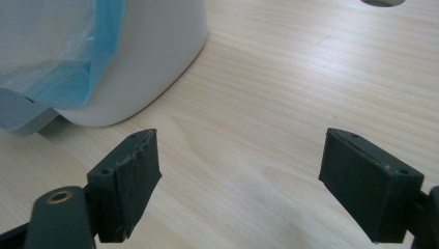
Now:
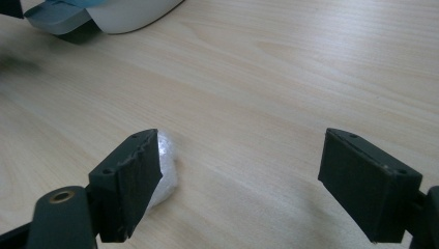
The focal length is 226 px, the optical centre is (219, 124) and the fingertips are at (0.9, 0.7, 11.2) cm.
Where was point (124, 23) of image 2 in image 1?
[99, 121]
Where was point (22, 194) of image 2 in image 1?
out of view
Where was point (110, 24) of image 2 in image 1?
[84, 121]
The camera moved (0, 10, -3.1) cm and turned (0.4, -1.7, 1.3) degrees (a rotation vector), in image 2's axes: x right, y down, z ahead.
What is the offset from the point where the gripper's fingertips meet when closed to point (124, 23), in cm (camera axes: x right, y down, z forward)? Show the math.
Match in image 1: (99, 121)
Lens distortion: small
Corrected for the turn = (99, 121) rotated by (-0.4, 1.7, -1.3) degrees = (107, 125)
Shift in y = 125 - 23 = 102 px
Pixels from centre = 125 - 124 = 1 px
Depth = (focal length × move down - pixels from centre × move ahead) / shift = (226 × 10 - 1 × (-3.1)) / 102 = (2260 - (-3.1)) / 102 = 2263.1 / 102 = 22.2 cm
Right of the camera = (x - centre x) × depth / focal length = (124 - 219) × 22.2 / 226 = -9.3 cm
Down from the camera = (y - centre y) × depth / focal length = (23 - 124) × 22.2 / 226 = -9.9 cm
Offset = (right, down, depth) - fingertips = (-9.3, -9.9, 22.2) - (0.9, 0.7, 11.2) = (-10.2, -10.6, 11.0) cm
Between the fingers? no
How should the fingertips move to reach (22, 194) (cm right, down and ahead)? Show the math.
Match in image 1: out of view, so can't triangulate
Estimated depth ≈ 14.5 cm
Right of the camera ≈ -12.8 cm
Down from the camera ≈ 4.6 cm
Offset = (right, down, depth) - fingertips = (-12.8, 4.6, 14.5) - (0.9, 0.7, 11.2) = (-13.7, 3.9, 3.3) cm
Between the fingers? no
